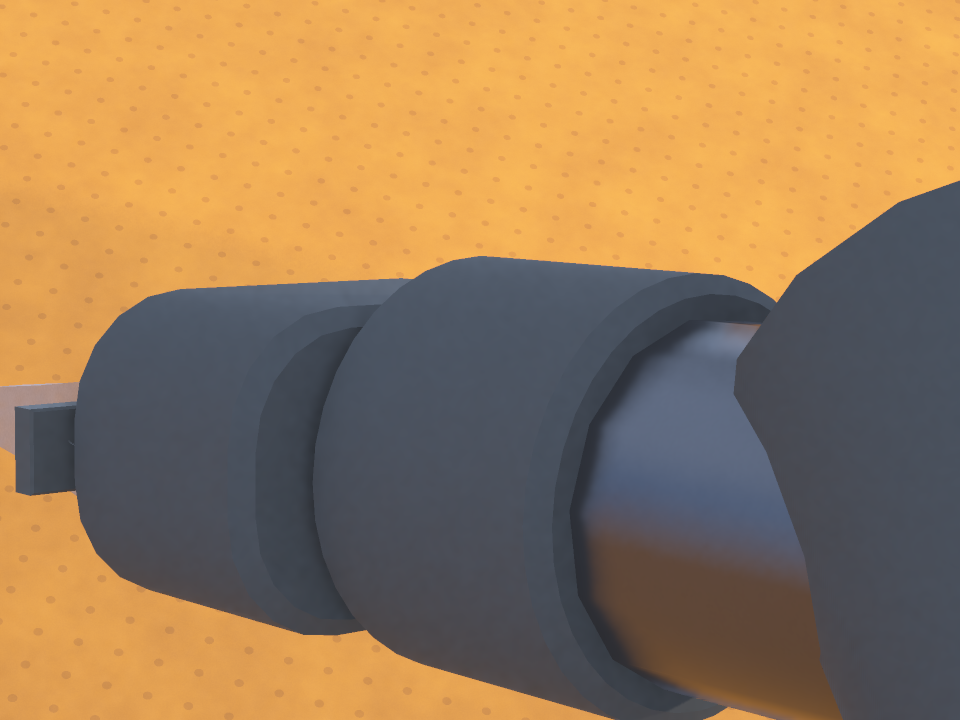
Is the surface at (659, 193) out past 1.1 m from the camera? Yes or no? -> yes
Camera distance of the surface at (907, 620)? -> approx. 0.281 m
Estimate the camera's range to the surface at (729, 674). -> approx. 0.327 m
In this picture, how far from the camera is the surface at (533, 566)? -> approx. 0.338 m
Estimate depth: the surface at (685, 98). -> approx. 2.048 m
